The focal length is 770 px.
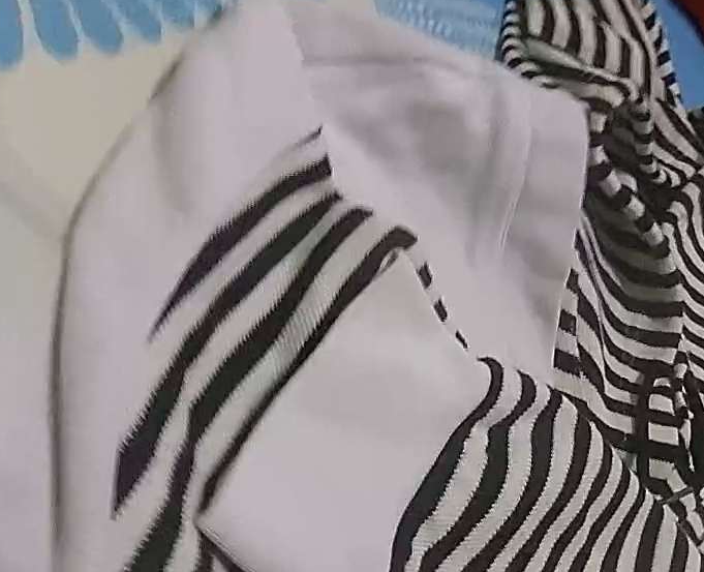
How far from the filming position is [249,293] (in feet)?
0.706

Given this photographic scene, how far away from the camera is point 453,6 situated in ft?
1.174

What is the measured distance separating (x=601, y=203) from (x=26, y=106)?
244 mm

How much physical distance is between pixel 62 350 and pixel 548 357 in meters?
0.195

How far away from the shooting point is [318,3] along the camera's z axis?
266mm

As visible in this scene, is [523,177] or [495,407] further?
[523,177]

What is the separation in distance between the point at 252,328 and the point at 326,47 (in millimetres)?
113

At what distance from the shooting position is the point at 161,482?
0.177 m

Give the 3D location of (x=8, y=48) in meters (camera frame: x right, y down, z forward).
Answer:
(-0.097, -0.072, 0.200)

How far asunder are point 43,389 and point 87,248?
0.039m

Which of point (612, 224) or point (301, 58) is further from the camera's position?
point (612, 224)

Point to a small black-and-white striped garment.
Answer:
(485, 367)

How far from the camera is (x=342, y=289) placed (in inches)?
9.06

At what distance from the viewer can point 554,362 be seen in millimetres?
305

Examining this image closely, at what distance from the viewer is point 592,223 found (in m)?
0.342

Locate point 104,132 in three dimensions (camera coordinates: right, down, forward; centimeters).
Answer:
(-7.0, -4.6, 21.1)

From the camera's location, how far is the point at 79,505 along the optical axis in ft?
0.535

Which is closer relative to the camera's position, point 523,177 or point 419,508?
point 419,508
